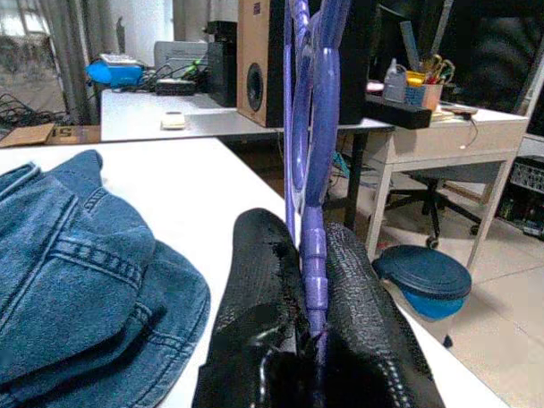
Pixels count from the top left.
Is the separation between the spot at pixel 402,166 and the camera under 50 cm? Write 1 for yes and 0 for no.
0
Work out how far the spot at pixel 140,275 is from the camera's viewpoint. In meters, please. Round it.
approx. 0.21 m
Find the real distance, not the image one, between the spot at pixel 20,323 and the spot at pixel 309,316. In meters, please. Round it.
approx. 0.15 m
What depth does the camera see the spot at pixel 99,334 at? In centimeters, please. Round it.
approx. 18 cm
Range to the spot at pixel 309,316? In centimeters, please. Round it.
approx. 7 cm
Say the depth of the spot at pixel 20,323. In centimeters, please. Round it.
approx. 15 cm
